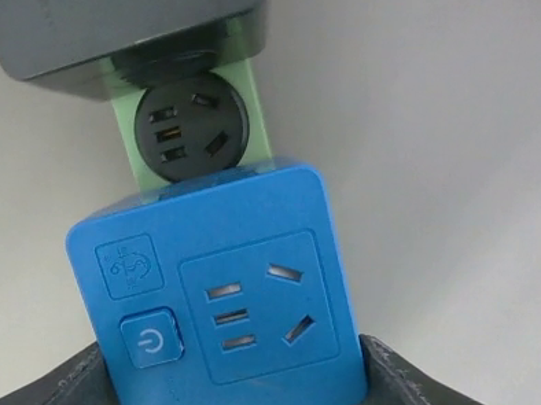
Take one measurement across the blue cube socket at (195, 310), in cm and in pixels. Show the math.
Physical span ≈ 5.8 cm
Edge pixels: (96, 335), (343, 275)
Span in pixels = √((343 - 96)² + (335 - 275)²) = 254 px
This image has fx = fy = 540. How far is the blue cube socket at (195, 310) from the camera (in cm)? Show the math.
Depth = focal length · physical span / span in pixels = 540 · 5.8 / 254 = 12.3 cm
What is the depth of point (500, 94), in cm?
20.7
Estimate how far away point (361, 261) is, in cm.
21.9
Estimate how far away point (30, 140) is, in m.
0.204
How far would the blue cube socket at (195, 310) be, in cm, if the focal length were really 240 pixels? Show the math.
Depth = focal length · physical span / span in pixels = 240 · 5.8 / 254 = 5.5 cm
